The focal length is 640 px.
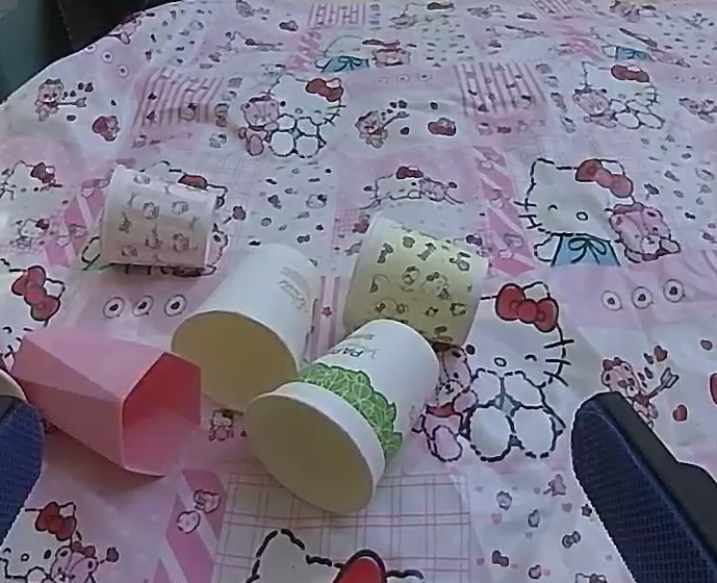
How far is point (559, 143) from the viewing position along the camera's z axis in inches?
20.83

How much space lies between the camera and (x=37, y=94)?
0.547 m

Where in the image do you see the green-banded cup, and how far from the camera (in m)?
(344,410), 0.266 m

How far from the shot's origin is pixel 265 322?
30.6cm

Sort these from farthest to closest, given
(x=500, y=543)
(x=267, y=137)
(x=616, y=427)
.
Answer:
(x=267, y=137) > (x=500, y=543) > (x=616, y=427)

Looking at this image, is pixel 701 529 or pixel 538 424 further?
pixel 538 424

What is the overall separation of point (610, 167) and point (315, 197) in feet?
0.797

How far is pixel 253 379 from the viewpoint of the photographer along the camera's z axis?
32.3 centimetres

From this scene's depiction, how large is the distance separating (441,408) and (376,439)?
82mm

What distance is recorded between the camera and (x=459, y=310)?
347mm

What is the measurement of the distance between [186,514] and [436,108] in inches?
17.32

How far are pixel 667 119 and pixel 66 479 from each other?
0.572 m

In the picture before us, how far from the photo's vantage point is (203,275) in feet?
1.416

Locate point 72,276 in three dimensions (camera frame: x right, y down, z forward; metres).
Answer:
(-0.204, -0.007, 0.428)

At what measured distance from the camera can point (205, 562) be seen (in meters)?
0.276

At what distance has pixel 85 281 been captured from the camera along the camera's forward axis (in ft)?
1.394

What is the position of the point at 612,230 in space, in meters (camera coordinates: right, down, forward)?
(0.184, -0.040, 0.438)

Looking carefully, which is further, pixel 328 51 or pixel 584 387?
pixel 328 51
